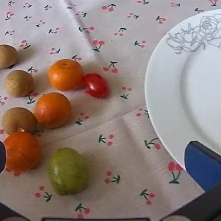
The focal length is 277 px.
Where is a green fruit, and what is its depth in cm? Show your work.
Location: (68, 171)
Opposite edges: (47, 173), (89, 169)
Span in pixels = sqrt((89 - 47)^2 + (173 - 169)^2) = 42 px
True span: about 3.0 cm
Distance from the camera = focal length * true span / span in pixels = 277 * 3.0 / 42 = 19.8 cm
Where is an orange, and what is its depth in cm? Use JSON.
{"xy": [22, 150], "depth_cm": 20.1}
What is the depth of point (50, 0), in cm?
37.4
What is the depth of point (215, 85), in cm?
23.0
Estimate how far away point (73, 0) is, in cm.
36.2
